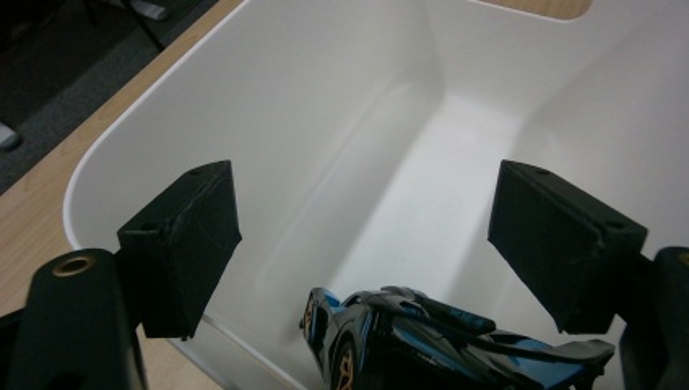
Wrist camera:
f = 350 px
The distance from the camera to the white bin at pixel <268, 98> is 21 cm.
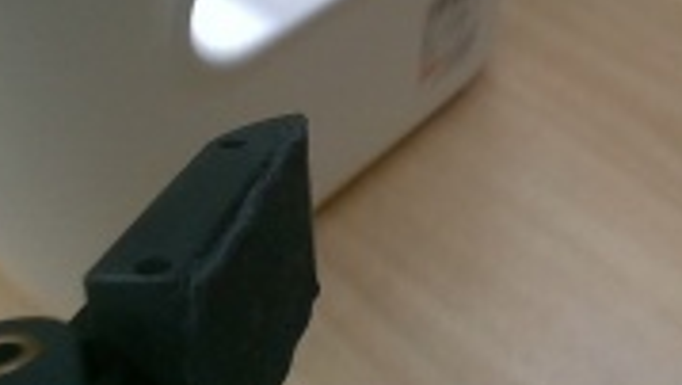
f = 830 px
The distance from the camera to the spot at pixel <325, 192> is 26 cm.
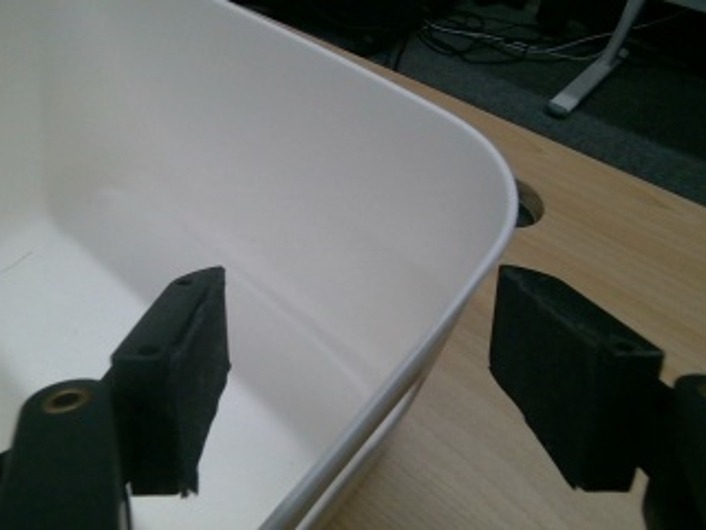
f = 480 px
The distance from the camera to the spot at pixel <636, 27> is 179 cm.
